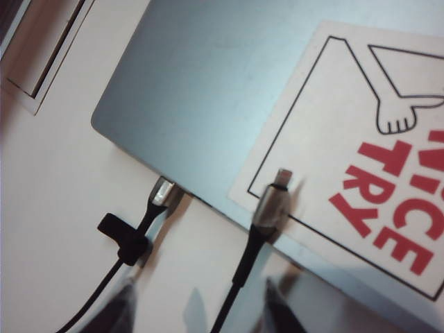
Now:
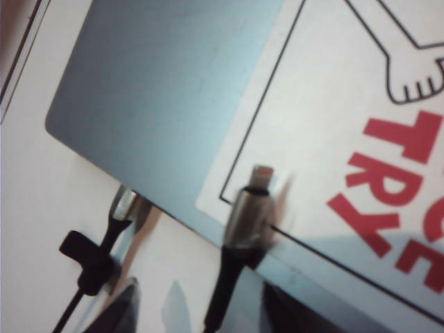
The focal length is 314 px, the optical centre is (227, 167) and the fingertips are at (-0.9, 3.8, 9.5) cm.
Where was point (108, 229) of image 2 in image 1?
[147, 213]
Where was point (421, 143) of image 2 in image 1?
[396, 162]
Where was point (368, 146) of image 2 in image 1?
[360, 161]
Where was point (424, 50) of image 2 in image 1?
[404, 99]
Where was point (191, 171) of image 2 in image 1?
[225, 170]
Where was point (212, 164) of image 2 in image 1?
[243, 165]
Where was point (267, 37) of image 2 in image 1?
[292, 74]
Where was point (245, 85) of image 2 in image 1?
[272, 108]
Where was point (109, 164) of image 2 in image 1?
[153, 159]
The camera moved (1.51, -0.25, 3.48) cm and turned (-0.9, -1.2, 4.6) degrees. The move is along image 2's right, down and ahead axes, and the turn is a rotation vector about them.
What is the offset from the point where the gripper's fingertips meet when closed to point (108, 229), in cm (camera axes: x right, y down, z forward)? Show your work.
Same point in image 1: (147, 213)
Lens distortion: small
Without the rotation = (147, 213) rotated by (0.9, 1.2, -4.6) degrees = (158, 214)
Parallax in x = 158 - 108 = 50 px
Pixels from centre = 158 - 227 = -69 px
Depth = (focal length · move right - pixels from centre · move ahead) / parallax = (314 · 1.51 - (-69) · 3.48) / 50 = (474.14 - (-240.12)) / 50 = 714.26 / 50 = 14.3 cm
Right of the camera = (x - centre x) · depth / focal length = (108 - 227) · 14.3 / 314 = -5.4 cm
Down from the camera = (y - centre y) · depth / focal length = (229 - 167) · 14.3 / 314 = 2.8 cm
From the fingertips = (right, down, depth) - fingertips = (-5.4, 2.8, 14.3) - (-0.9, 3.8, 9.5) = (-4.5, -1.0, 4.8) cm
Between the fingers? no
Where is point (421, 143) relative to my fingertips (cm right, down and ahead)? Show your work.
Same point in image 1: (396, 162)
Lens distortion: small, but the parallax is too slight for a reliable depth
Estimated depth ≈ 7.6 cm
Right of the camera = (x - centre x) · depth / focal length = (421 - 227) · 7.6 / 314 = 4.7 cm
Down from the camera = (y - centre y) · depth / focal length = (143 - 167) · 7.6 / 314 = -0.6 cm
From the fingertips = (right, down, depth) - fingertips = (4.7, -0.6, 7.6) - (-0.9, 3.8, 9.5) = (5.6, -4.4, -1.9) cm
Between the fingers? no
